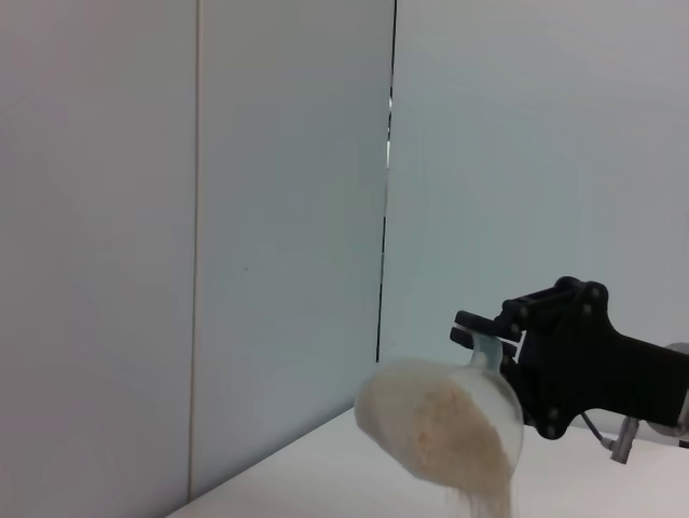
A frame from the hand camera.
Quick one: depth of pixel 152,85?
Looks like 53.5 centimetres.
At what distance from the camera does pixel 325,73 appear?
Roughly 76.5 centimetres from the viewpoint.
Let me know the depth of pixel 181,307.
Roughly 59.0 centimetres.
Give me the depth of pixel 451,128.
89.3 centimetres.
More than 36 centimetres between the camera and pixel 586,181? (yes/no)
Yes.
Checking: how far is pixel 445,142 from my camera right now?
Close to 89.8 centimetres.
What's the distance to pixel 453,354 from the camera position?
It's 92.4 centimetres away.
